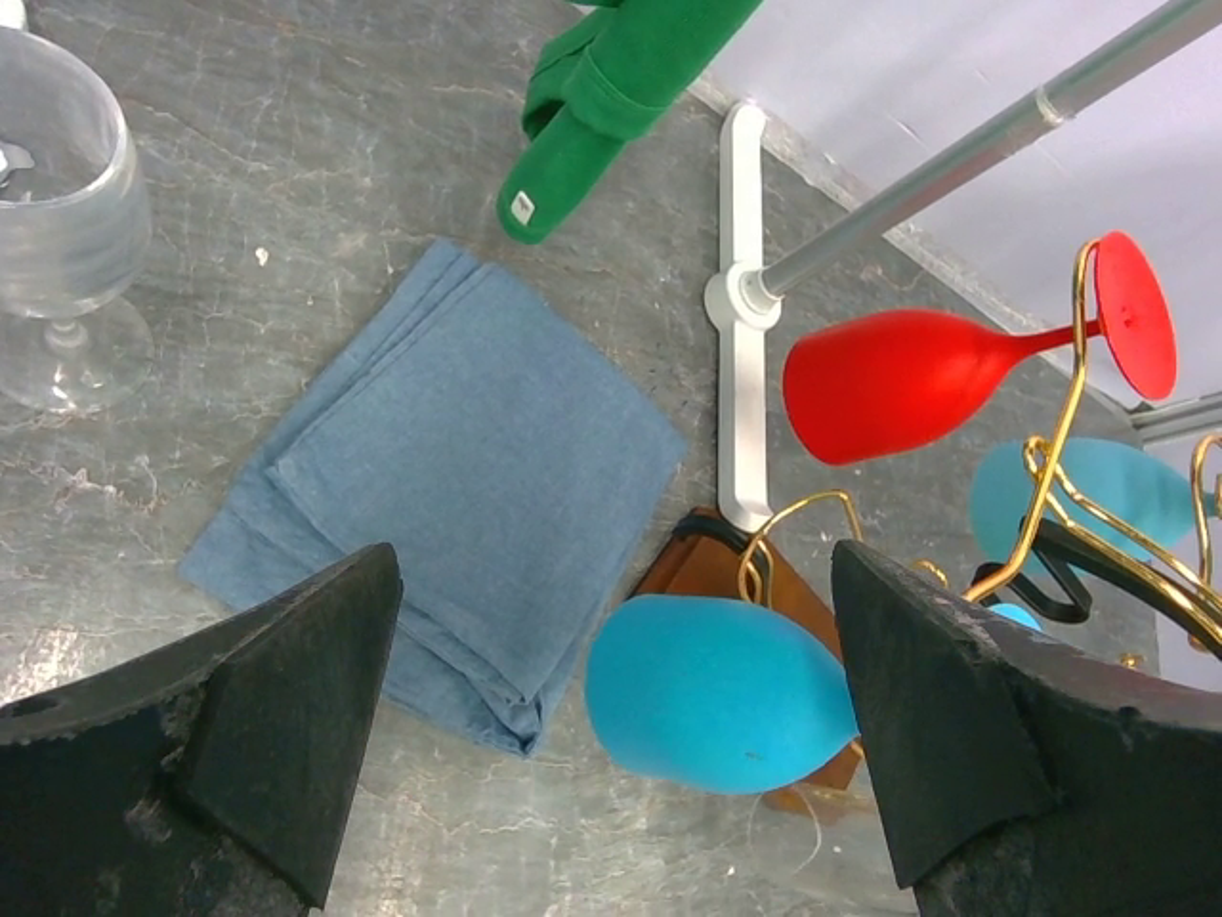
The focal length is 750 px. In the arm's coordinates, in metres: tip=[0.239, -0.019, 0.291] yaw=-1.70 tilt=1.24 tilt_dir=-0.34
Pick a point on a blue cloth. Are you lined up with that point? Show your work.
Blue cloth: pixel (468, 438)
Going straight down, the gripper lands at: (332, 639)
Offset right in the image ≈ 0.061 m
Offset up in the image ≈ 0.114 m
Image right, in the arm's axes = (cos(yaw), sin(yaw)) = (cos(-1.70), sin(-1.70)) = (-0.129, -0.992)
Image up, in the arm's axes = (-sin(yaw), cos(yaw)) = (0.992, -0.129)
Move = offset right * image right + offset up * image up = 0.061 * (-0.129, -0.992) + 0.114 * (0.992, -0.129) = (0.105, -0.075) m
New position = tip + move = (0.239, -0.019) + (0.105, -0.075) = (0.344, -0.094) m
Distance to move = sqrt(0.105^2 + (-0.075)^2) = 0.129 m
Lined up (within 0.02 m)? 0.129 >= 0.02, so no
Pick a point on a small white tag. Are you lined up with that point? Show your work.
Small white tag: pixel (524, 209)
Going straight down, the gripper lands at: (332, 639)
Offset right in the image ≈ 0.055 m
Offset up in the image ≈ 0.214 m
Image right, in the arm's axes = (cos(yaw), sin(yaw)) = (cos(-1.70), sin(-1.70)) = (-0.129, -0.992)
Image up, in the arm's axes = (-sin(yaw), cos(yaw)) = (0.992, -0.129)
Move = offset right * image right + offset up * image up = 0.055 * (-0.129, -0.992) + 0.214 * (0.992, -0.129) = (0.205, -0.082) m
New position = tip + move = (0.239, -0.019) + (0.205, -0.082) = (0.444, -0.101) m
Distance to move = sqrt(0.205^2 + (-0.082)^2) = 0.221 m
Lined up (within 0.02 m)? 0.221 >= 0.02, so no
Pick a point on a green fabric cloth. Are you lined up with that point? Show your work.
Green fabric cloth: pixel (608, 77)
Going straight down, the gripper lands at: (332, 639)
Offset right in the image ≈ 0.051 m
Offset up in the image ≈ 0.220 m
Image right, in the arm's axes = (cos(yaw), sin(yaw)) = (cos(-1.70), sin(-1.70)) = (-0.129, -0.992)
Image up, in the arm's axes = (-sin(yaw), cos(yaw)) = (0.992, -0.129)
Move = offset right * image right + offset up * image up = 0.051 * (-0.129, -0.992) + 0.220 * (0.992, -0.129) = (0.212, -0.079) m
New position = tip + move = (0.239, -0.019) + (0.212, -0.079) = (0.451, -0.098) m
Distance to move = sqrt(0.212^2 + (-0.079)^2) = 0.226 m
Lined up (within 0.02 m)? 0.226 >= 0.02, so no
